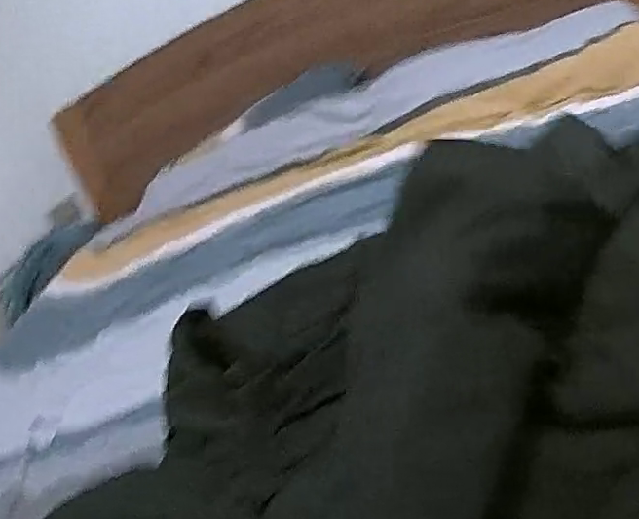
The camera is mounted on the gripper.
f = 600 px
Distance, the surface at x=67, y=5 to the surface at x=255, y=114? Around 2.7 feet.
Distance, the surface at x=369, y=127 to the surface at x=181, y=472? Around 3.5 feet.
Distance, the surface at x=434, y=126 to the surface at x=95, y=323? Around 2.6 feet.
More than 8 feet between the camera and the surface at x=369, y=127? no
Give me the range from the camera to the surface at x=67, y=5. It's roughly 5.7 feet from the lens.
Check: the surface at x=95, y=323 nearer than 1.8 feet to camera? no
